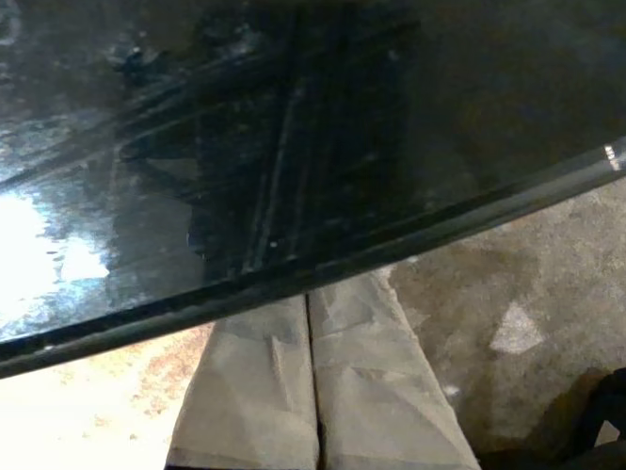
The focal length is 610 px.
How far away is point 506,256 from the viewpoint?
53.3 centimetres

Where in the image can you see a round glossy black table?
(14, 80)

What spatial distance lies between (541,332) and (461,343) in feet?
0.227

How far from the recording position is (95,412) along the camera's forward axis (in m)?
0.525

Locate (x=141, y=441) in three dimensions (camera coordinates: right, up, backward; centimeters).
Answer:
(-15.7, -18.8, -53.6)

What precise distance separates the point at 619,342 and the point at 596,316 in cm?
3.2

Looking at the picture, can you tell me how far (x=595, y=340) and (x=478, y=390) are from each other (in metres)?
0.108

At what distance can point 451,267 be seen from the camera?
530mm

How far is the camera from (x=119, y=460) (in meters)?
0.537

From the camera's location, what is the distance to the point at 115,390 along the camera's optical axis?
523mm

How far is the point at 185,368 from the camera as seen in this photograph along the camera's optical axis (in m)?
0.526

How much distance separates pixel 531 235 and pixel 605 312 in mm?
97

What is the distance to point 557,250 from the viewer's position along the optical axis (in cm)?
53.6

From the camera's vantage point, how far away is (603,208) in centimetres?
53.3

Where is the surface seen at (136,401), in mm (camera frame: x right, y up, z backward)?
(-159, -150, -527)
